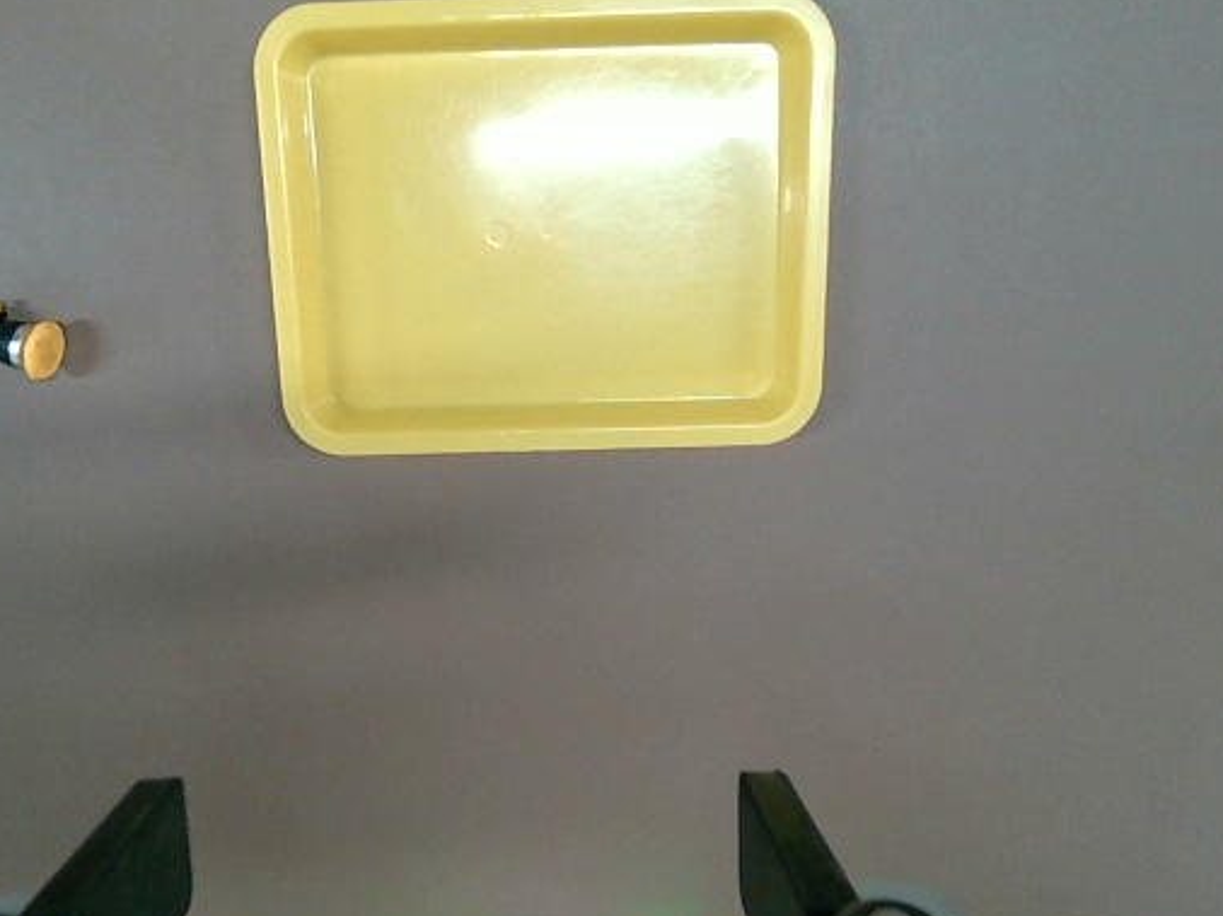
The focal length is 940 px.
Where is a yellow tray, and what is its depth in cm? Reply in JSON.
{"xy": [549, 204], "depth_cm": 57.4}
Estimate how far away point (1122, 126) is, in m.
0.556
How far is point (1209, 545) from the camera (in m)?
0.615
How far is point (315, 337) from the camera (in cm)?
58.6
